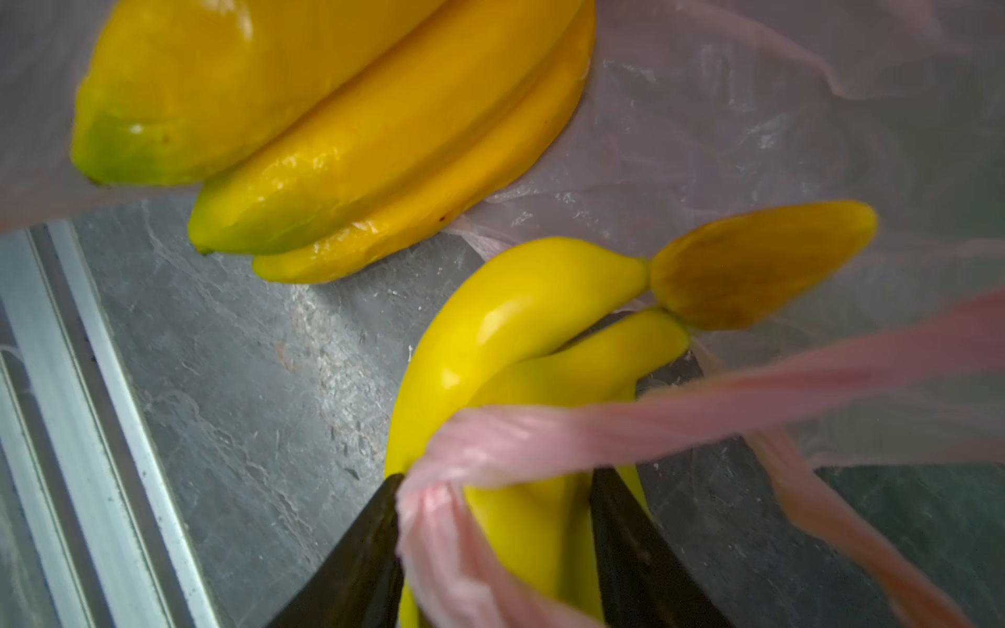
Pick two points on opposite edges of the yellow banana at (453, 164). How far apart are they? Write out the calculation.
True size ≈ 14.0 cm
Endpoints: (302, 282), (589, 59)
Size in pixels = sqrt((589 - 302)^2 + (282 - 59)^2) = 363 px
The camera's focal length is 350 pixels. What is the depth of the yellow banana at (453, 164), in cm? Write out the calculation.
Depth = focal length * true size / size in pixels = 350 * 14.0 / 363 = 13.5 cm
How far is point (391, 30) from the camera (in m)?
0.089
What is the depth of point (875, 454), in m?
0.154
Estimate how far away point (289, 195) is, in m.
0.098
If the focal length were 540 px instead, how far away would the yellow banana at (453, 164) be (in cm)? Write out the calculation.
Depth = focal length * true size / size in pixels = 540 * 14.0 / 363 = 20.8 cm
